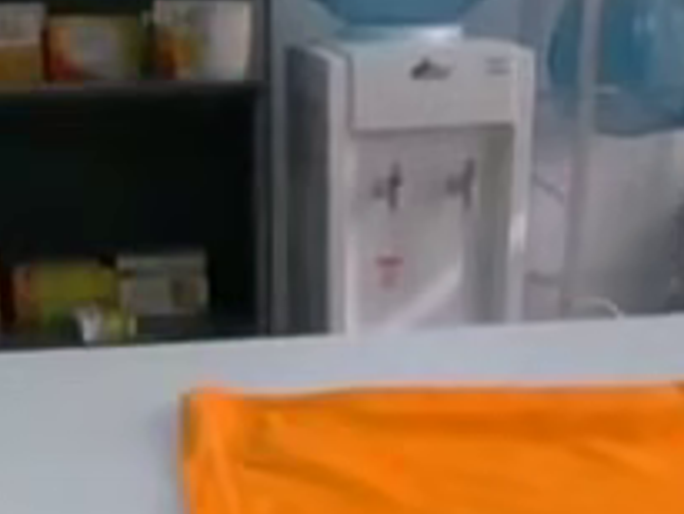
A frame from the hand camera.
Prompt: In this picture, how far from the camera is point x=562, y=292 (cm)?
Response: 179.6

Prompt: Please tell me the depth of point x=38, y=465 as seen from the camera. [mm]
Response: 453

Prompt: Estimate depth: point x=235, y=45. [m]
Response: 1.588

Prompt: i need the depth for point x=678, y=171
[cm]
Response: 203.0

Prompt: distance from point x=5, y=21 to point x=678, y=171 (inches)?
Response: 46.5

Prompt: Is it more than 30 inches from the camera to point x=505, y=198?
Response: Yes

